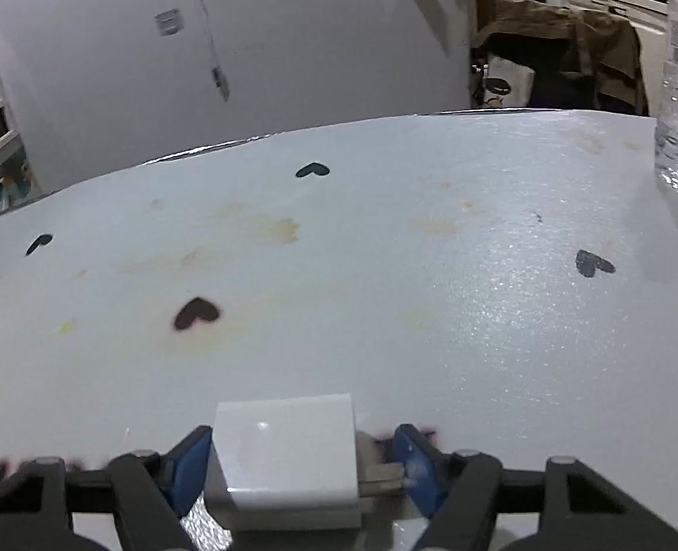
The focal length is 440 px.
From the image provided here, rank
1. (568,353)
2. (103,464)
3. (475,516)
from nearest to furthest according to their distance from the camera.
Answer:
(475,516) < (103,464) < (568,353)

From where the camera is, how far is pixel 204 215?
31.6cm

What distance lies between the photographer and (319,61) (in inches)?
35.32

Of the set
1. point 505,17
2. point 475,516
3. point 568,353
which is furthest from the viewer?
point 505,17

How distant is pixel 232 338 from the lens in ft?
0.70

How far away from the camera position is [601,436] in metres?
0.15

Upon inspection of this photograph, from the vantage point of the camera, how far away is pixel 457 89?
961mm

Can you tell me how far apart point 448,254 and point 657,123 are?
0.26 m

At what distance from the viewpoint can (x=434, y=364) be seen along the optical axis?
0.19 m

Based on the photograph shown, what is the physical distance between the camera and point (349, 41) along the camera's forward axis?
2.877 ft

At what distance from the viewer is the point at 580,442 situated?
0.15 meters

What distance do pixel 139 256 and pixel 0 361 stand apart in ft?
0.40

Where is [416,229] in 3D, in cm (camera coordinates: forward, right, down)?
(27.0, 4.8, -2.9)

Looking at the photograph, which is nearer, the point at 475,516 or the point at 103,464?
the point at 475,516

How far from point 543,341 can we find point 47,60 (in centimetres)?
111.1

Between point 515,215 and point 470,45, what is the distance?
2.698 ft

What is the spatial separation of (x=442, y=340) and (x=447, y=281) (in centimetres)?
4.3

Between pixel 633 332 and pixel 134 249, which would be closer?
pixel 633 332

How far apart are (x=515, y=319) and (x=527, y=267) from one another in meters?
0.04

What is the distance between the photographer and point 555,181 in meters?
0.31

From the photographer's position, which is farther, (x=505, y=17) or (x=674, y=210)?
(x=505, y=17)

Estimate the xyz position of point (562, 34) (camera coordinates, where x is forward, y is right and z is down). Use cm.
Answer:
(78.6, 50.0, -54.7)

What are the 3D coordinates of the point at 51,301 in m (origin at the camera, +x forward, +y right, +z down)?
(0.260, -0.199, 0.013)
